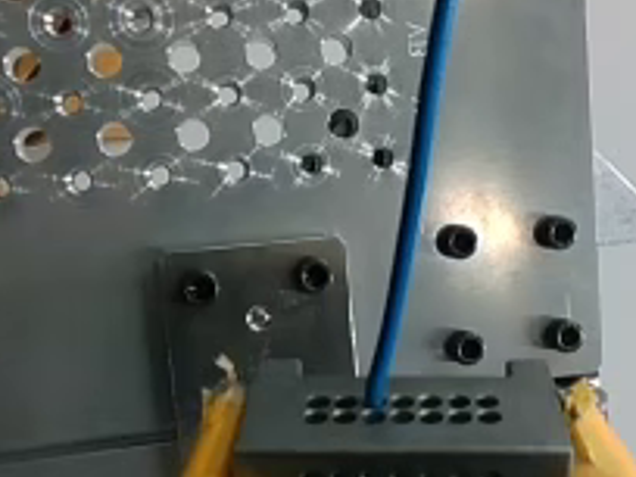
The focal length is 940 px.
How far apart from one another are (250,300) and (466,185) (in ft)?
0.225

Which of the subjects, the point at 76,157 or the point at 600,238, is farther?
the point at 600,238

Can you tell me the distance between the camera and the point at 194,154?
0.253 metres

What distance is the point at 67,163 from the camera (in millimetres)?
249

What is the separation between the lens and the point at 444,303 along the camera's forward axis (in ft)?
0.866

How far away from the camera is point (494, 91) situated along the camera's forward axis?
0.263 m

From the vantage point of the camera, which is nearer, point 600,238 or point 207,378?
point 207,378

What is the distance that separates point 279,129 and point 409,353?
0.237 ft

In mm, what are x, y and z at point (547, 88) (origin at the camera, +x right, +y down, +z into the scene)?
(65, -42, 265)

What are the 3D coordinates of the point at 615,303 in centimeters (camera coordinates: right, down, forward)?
(9.9, 2.2, 30.6)

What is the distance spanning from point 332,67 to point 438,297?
0.070 metres

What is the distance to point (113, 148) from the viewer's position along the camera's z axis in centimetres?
25.0

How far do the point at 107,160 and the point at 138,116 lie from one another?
0.046ft

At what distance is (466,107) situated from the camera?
0.861 ft

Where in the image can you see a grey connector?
[400, 431]

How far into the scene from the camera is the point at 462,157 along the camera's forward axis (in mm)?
263

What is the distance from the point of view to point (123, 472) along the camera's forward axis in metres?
0.254
